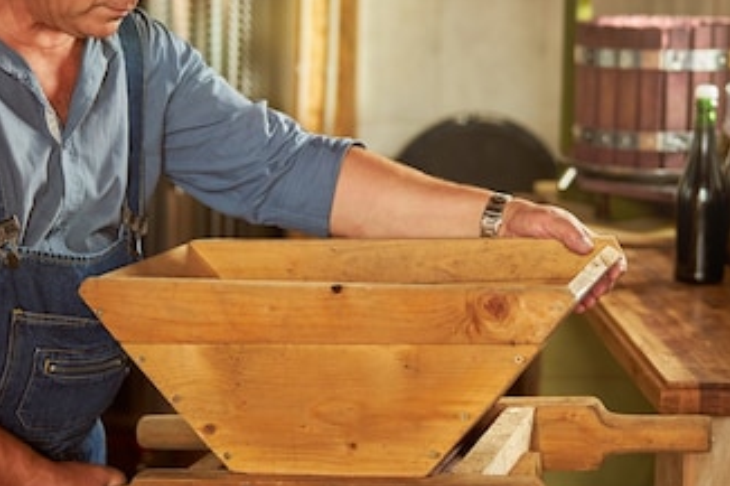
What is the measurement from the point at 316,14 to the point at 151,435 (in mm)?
4548

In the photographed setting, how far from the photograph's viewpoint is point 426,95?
6.44m

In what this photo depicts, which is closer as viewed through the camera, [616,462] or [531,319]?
[531,319]

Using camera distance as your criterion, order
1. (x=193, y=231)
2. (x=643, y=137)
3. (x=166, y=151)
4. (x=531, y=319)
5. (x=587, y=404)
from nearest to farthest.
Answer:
(x=531, y=319) < (x=587, y=404) < (x=166, y=151) < (x=643, y=137) < (x=193, y=231)

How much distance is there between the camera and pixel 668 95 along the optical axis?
11.8 ft

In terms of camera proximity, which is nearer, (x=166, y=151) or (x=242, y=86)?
(x=166, y=151)

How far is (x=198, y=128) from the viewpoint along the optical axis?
2.42 metres

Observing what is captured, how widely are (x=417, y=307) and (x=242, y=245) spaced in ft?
1.39

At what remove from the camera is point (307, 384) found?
1757mm

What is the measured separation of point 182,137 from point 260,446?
0.75 metres

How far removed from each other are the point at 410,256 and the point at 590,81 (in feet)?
5.59

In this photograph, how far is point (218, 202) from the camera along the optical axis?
2485mm

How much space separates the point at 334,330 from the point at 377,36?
4.79m

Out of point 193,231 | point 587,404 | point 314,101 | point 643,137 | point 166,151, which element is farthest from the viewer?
point 314,101

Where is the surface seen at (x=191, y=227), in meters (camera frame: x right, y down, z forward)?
(-0.58, -0.05, 5.41)

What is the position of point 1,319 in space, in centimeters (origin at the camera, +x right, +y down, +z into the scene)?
(-47, 10, 209)

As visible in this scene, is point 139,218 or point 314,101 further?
point 314,101

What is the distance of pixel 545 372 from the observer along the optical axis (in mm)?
3527

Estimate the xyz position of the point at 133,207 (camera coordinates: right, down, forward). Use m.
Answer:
(-0.33, -0.05, 2.30)

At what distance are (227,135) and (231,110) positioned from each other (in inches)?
1.5

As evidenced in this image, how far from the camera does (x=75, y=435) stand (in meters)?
2.25

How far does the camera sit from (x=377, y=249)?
210cm

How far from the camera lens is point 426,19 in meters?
6.40
